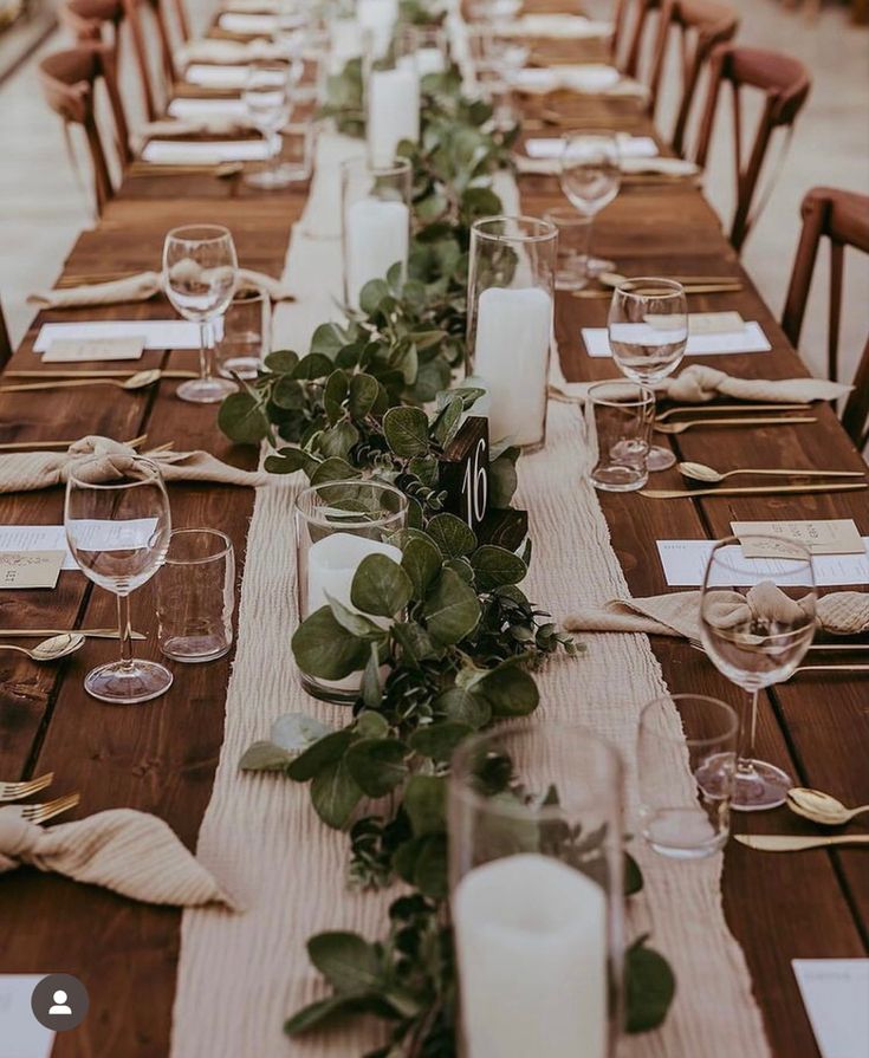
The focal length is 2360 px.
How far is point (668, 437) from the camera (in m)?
2.365
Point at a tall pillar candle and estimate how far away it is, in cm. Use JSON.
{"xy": [339, 579], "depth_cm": 181.8}
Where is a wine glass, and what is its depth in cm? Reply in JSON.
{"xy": [757, 637], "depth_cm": 173.1}
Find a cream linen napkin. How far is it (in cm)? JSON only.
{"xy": [721, 385], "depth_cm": 244.6}
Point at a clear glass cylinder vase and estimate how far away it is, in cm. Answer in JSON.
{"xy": [512, 320], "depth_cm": 222.7}
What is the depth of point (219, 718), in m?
1.853
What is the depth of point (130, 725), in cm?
184.6
